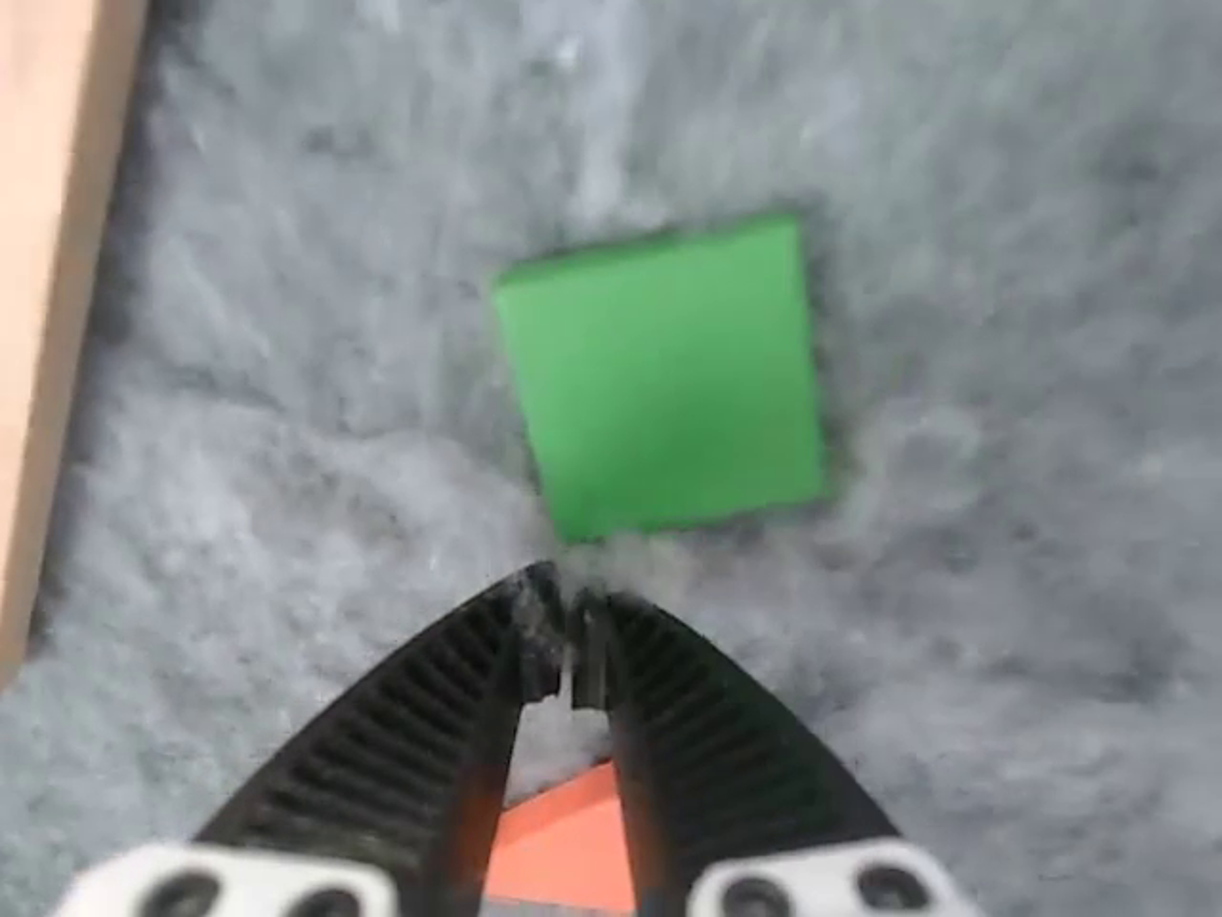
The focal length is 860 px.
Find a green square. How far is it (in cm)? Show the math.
Location: (659, 352)
Endpoints: (524, 409), (811, 354)
Apparent size = √((811 − 524)² + (409 − 354)²) = 292 px
True size ≈ 3.6 cm
Depth = focal length × true size / apparent size = 860 × 3.6 / 292 = 10.6 cm
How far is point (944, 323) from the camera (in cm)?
10.6
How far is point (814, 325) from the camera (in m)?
0.107
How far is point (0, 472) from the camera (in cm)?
11.5
